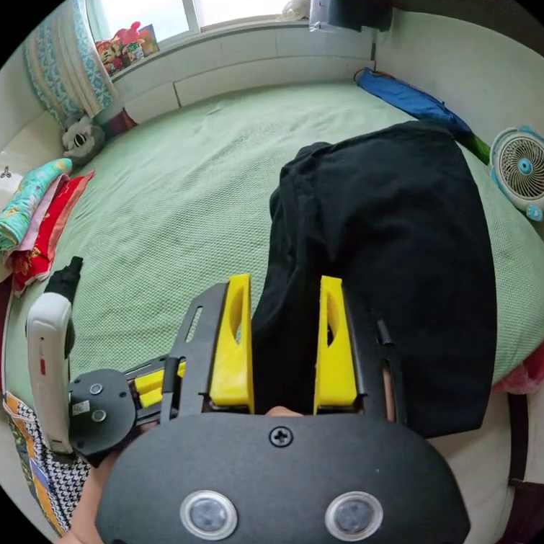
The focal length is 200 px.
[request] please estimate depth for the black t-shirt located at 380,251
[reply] 19.3 centimetres
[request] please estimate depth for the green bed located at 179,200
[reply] 50.4 centimetres
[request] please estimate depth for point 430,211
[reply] 18.5 centimetres
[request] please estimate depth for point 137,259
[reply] 43.7 centimetres
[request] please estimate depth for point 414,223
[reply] 18.8 centimetres
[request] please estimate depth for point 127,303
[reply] 38.9 centimetres
